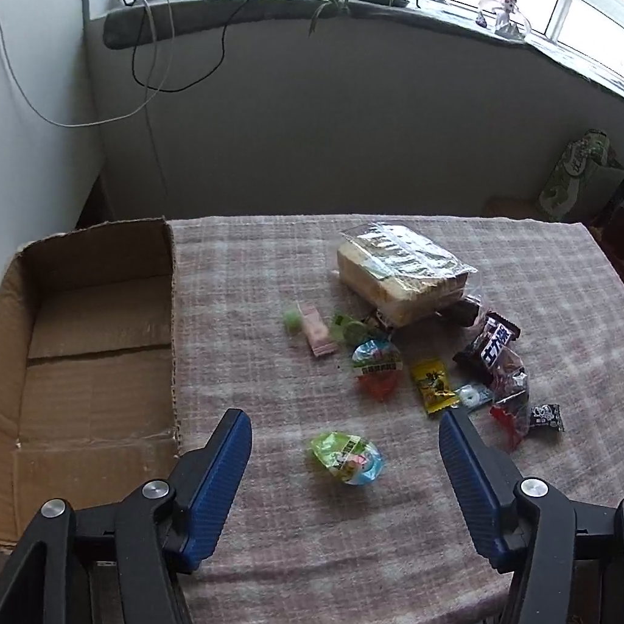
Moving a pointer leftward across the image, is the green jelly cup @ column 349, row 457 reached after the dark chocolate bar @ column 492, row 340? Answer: yes
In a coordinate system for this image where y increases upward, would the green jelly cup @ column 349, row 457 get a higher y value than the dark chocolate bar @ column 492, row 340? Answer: no
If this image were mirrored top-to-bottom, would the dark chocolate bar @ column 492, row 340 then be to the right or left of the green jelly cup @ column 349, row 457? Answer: right
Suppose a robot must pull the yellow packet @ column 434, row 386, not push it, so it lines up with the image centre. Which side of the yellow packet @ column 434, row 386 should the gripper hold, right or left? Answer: left
